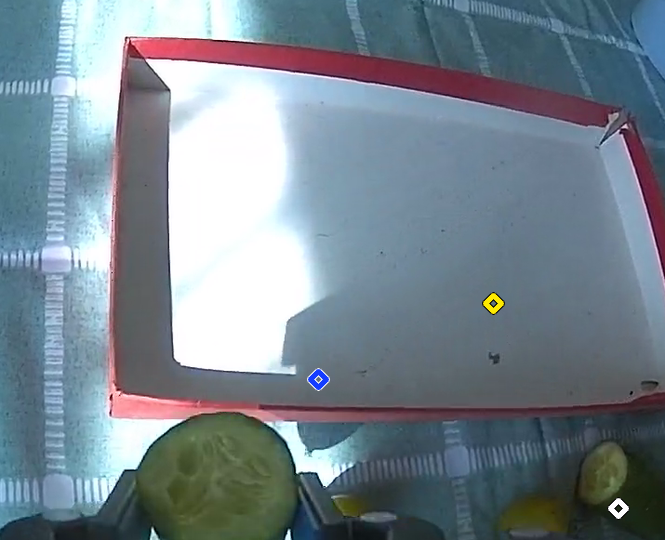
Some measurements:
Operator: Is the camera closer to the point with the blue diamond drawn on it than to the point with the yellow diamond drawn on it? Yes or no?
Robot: Yes.
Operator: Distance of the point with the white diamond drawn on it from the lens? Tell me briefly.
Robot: Roughly 30.9 centimeters.
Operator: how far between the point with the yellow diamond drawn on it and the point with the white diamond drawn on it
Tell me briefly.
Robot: Somewhere around 12.4 centimeters.
